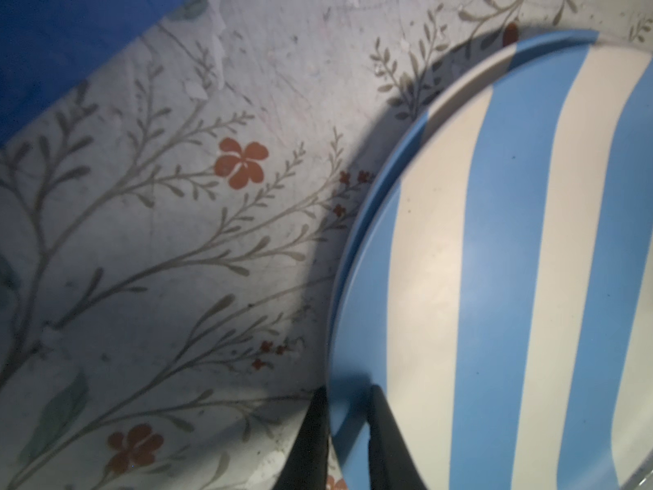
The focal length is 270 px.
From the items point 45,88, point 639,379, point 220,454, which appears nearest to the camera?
point 45,88

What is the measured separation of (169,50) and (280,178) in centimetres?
3.9

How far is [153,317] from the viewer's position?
0.275ft

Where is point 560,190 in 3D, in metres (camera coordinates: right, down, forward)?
(0.087, -0.019, 0.096)

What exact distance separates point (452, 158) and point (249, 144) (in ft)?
0.198

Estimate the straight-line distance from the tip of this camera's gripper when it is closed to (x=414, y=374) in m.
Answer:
0.027

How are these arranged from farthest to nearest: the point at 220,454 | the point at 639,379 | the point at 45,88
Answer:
1. the point at 639,379
2. the point at 220,454
3. the point at 45,88

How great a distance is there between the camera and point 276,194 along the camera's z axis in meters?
0.085

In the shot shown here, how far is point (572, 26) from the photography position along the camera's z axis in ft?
0.325

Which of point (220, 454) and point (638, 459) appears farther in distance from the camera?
point (638, 459)

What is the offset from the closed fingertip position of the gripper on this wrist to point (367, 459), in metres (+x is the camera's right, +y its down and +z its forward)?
(0.009, 0.022, 0.005)

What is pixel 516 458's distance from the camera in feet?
0.391

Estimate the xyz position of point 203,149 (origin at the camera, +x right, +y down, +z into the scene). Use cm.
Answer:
(-3.4, -2.5, 7.8)

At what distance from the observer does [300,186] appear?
0.283 ft

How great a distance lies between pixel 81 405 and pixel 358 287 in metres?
0.085

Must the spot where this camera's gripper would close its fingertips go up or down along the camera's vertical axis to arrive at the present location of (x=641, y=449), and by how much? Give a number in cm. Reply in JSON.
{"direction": "down", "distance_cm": 5.8}

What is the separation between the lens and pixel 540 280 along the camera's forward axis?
10.2 centimetres

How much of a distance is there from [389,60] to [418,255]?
0.058m

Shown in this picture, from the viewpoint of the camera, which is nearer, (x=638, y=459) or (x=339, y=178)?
(x=339, y=178)

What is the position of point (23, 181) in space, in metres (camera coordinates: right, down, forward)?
(-0.071, -0.014, 0.071)

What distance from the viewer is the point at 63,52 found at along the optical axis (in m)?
0.066

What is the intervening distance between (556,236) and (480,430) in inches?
3.16

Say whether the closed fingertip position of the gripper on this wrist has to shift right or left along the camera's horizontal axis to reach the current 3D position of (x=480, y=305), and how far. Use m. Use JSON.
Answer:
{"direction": "right", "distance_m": 0.051}

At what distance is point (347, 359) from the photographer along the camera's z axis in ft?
0.284

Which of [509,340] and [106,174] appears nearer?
[106,174]

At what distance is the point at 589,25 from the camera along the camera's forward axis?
10.1 cm

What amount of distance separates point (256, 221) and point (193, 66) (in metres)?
0.041
